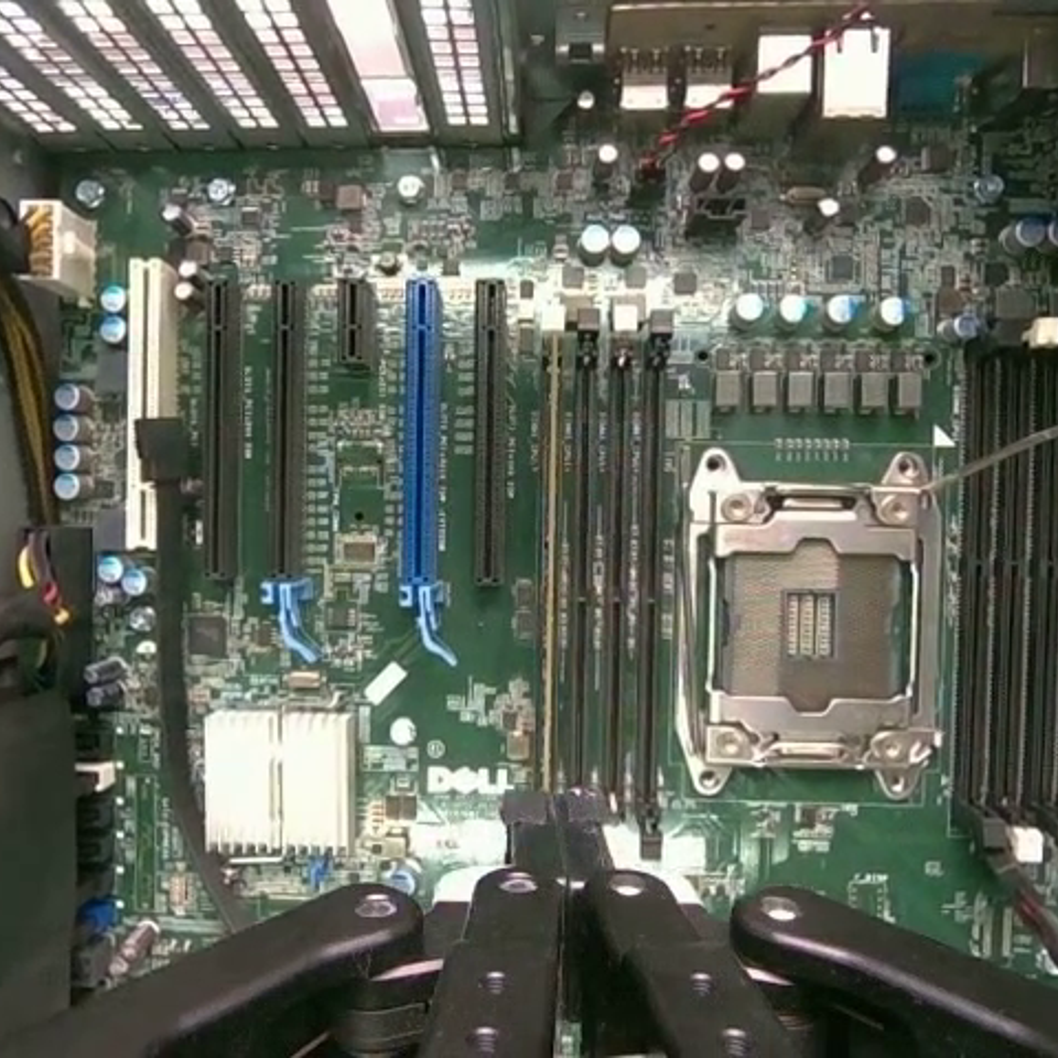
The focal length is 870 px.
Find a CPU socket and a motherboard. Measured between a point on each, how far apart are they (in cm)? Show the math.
CPU socket: at (807, 583), depth ≈ 25.5 cm
Motherboard: at (576, 435), depth ≈ 25.9 cm
Difference in the image plane ≈ 8.1 cm
Depth difference = 25.9 − 25.5 = 0.4 cm
Straight-line distance = √(difference in the image plane² + depth difference²) = √(8.1² + 0.4²) = 8.1 cm
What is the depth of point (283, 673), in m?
0.27
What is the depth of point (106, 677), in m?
0.26
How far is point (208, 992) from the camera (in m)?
0.08
